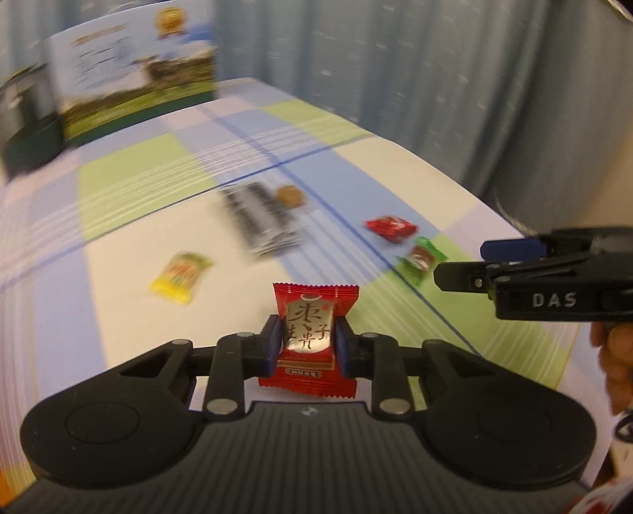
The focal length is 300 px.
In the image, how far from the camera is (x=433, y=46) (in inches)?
28.21

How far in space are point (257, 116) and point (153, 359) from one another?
408mm

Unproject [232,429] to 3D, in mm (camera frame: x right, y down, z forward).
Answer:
(-16, 37, 52)

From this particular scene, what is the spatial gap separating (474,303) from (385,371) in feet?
0.558

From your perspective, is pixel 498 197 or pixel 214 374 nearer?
pixel 214 374

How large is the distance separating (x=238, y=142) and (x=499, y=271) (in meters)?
0.322

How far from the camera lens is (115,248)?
0.218 meters

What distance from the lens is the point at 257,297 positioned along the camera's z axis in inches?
7.89

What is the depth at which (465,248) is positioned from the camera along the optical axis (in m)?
0.250

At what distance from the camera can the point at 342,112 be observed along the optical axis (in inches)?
30.73

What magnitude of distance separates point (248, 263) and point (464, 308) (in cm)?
17.0

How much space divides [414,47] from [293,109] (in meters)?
0.609

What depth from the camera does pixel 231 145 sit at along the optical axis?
34.3 centimetres

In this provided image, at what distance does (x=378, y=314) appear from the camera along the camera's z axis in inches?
7.80

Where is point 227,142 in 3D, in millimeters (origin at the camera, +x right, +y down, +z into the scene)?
(-104, -137, 348)

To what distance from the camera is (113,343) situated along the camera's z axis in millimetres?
161

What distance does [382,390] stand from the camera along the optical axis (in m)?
0.067

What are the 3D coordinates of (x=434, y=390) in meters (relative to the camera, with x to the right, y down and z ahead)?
(0.036, 0.040, 0.073)

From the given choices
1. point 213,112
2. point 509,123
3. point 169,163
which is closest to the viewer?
point 169,163

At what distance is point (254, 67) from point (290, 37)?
11.9cm

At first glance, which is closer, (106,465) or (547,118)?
(106,465)

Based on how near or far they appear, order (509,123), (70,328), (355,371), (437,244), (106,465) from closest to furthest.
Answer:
(106,465) < (355,371) < (70,328) < (437,244) < (509,123)

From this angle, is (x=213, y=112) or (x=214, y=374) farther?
(x=213, y=112)
